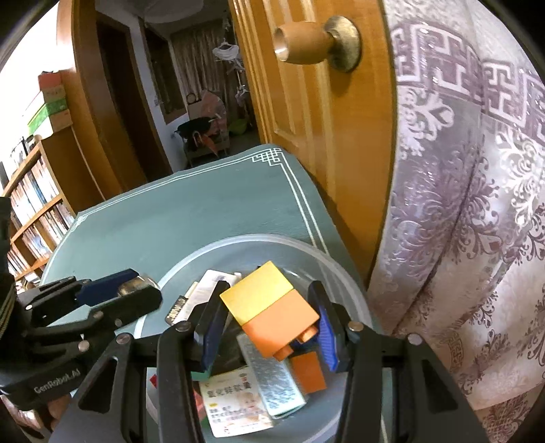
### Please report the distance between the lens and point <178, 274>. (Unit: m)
The depth is 0.221 m.

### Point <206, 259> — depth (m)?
Around 0.231 m.

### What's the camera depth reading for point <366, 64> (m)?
It's 0.138 m away.

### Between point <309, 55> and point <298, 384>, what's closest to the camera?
Point <298, 384>, by the look of it.

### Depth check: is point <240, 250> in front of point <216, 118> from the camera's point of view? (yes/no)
Yes.

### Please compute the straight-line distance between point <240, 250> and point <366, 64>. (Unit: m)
Somewhere around 0.242 m.

